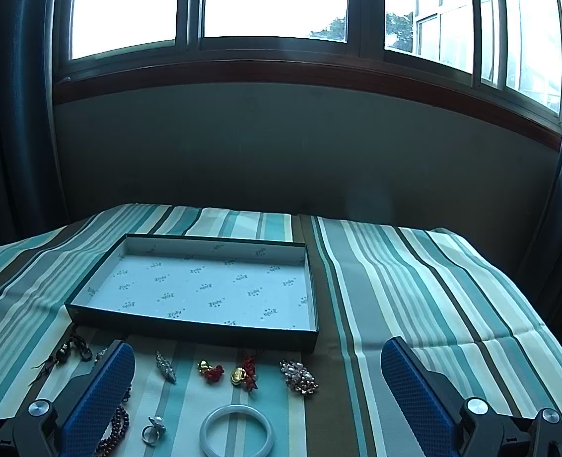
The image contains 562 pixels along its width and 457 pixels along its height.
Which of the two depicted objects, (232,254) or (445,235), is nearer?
(232,254)

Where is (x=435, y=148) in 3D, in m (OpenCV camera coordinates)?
(0.516, -0.274, 0.896)

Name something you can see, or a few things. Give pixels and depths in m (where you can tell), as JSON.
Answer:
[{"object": "crystal brooch", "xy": [298, 376], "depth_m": 0.290}, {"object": "striped tablecloth", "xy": [402, 303], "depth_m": 0.433}, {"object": "shallow dark tray", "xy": [191, 325], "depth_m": 0.322}, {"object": "ring", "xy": [153, 430]}, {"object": "silver brooch", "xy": [166, 366], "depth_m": 0.292}, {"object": "white bangle", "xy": [236, 437]}]

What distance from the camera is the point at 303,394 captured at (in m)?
0.280

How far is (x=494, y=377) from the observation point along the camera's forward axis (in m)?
0.294

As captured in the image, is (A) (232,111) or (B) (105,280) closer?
(B) (105,280)

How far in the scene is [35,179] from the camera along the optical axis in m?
0.743

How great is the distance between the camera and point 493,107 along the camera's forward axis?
2.675 ft

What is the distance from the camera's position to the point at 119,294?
40.0 cm

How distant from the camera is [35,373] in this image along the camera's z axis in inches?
9.64

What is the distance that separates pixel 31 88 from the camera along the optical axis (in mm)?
649

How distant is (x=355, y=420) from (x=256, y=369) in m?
0.124

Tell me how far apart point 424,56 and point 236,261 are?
3.329ft

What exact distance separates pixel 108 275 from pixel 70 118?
0.783 m

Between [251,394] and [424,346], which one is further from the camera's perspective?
[424,346]

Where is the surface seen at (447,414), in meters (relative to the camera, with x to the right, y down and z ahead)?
(0.047, 0.049, 0.063)

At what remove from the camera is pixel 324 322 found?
1.275ft

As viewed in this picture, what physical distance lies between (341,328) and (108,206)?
0.969m
